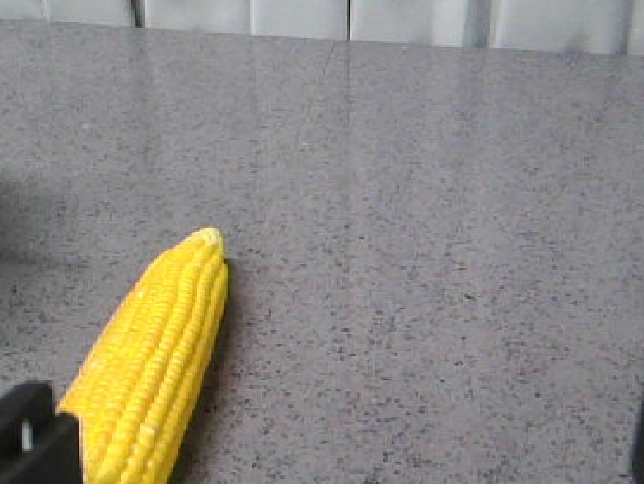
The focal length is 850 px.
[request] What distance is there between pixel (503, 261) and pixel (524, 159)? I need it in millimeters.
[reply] Approximately 123 mm.
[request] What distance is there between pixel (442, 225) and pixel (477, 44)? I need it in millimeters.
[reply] Approximately 303 mm.
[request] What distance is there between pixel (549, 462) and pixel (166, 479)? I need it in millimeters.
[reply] Approximately 160 mm.
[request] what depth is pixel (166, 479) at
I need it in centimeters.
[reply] Approximately 33.4 cm.
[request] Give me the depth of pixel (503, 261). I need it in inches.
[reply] Approximately 19.1 in.
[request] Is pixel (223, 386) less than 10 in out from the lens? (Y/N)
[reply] N.
